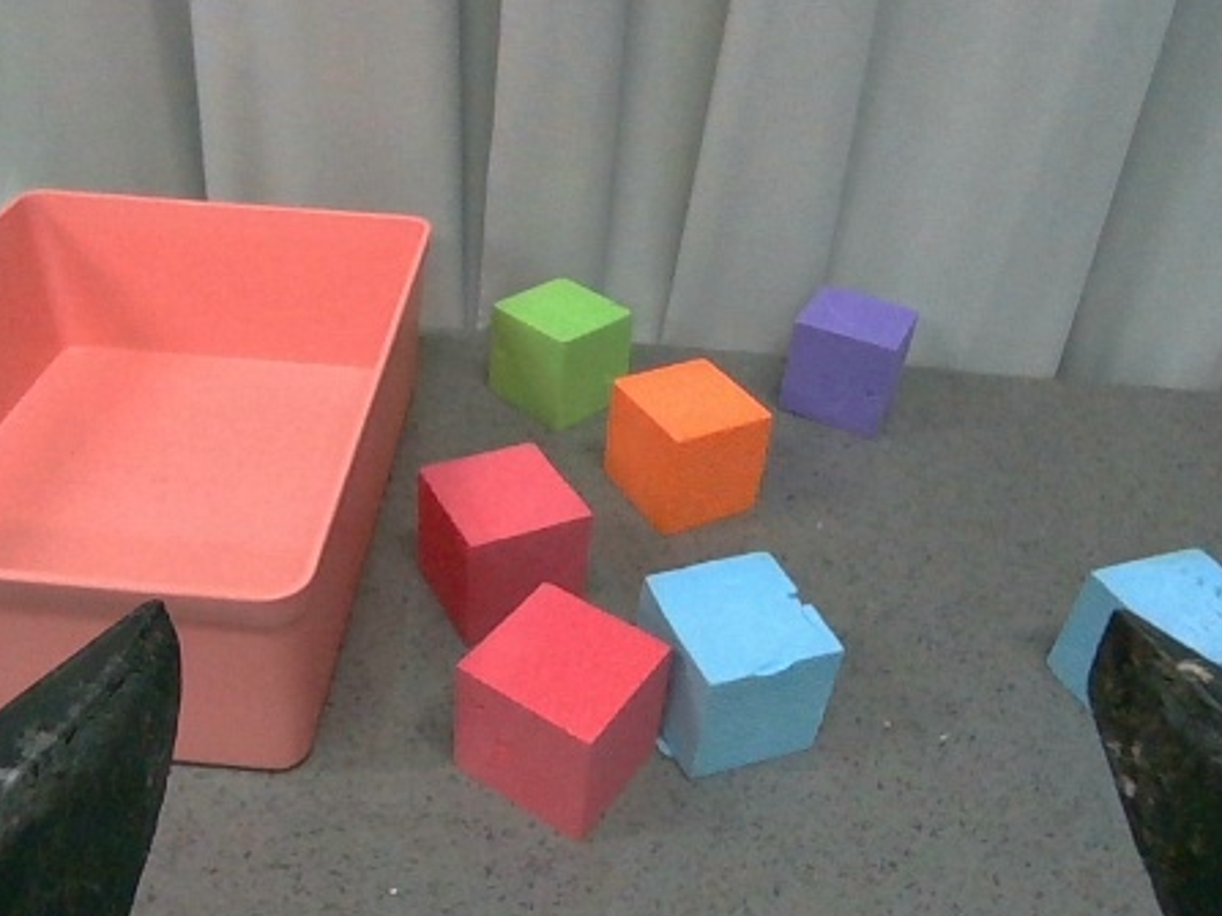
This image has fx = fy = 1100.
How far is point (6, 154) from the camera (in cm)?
71.5
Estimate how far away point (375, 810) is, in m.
0.412
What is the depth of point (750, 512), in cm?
58.3
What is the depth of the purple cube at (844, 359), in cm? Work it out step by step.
Actual size ≈ 7.9 cm
Edge pixels: (826, 421), (864, 296)
Size in the image = √((864 − 826)² + (421 − 296)²) = 131 px
Depth = focal length × actual size ÷ size in the image = 1100 × 7.9 ÷ 131 = 66.3 cm
